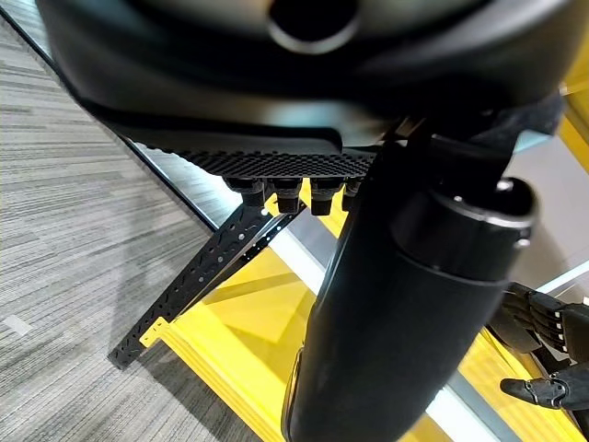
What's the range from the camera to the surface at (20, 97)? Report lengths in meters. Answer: The depth is 0.901 m.
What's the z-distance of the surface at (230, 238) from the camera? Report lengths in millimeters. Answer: Maybe 454 mm.
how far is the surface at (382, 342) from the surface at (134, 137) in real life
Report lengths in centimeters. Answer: About 7.8 cm, straight-line.
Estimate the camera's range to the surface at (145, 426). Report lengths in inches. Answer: Estimated at 20.6 in.
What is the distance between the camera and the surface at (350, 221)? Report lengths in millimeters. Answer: It's 74 mm away.
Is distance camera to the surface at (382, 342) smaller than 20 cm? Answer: yes
